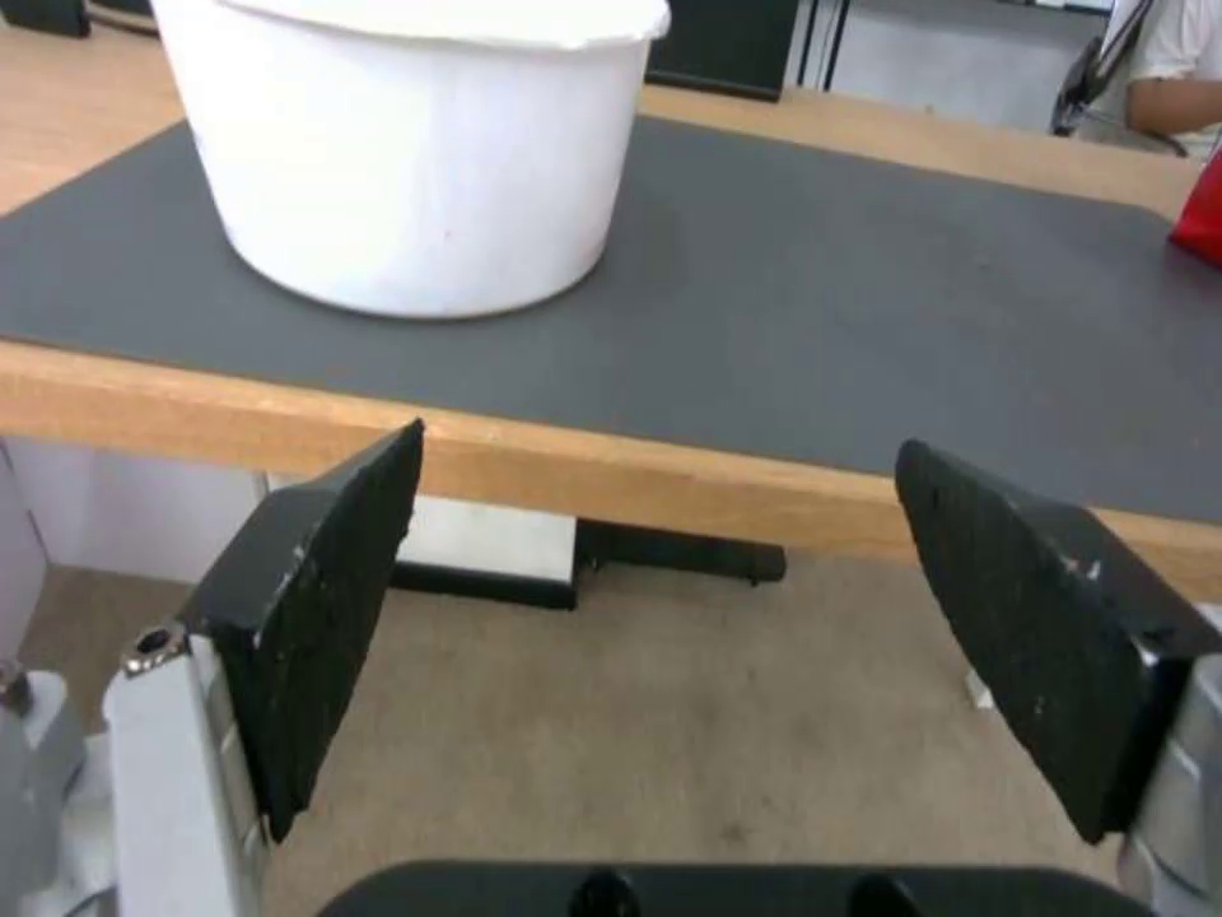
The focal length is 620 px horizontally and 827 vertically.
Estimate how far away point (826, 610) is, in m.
1.328
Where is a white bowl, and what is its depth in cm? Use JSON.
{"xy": [407, 139], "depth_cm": 22.3}
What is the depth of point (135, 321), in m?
0.243
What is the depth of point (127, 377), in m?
0.229
